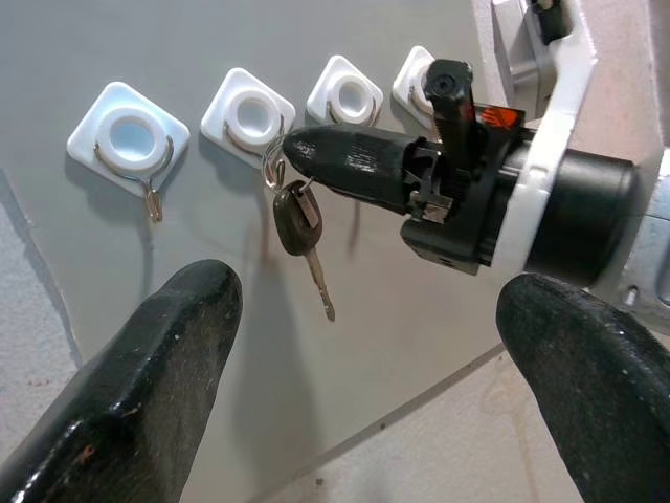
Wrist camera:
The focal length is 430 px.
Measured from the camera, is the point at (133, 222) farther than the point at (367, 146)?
yes
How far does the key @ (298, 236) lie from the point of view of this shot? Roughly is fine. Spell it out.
one hundred ninety-two millimetres
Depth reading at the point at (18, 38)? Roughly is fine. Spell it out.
one hundred sixty-nine millimetres
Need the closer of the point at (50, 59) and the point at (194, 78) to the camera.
the point at (50, 59)
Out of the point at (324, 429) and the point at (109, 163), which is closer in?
the point at (109, 163)
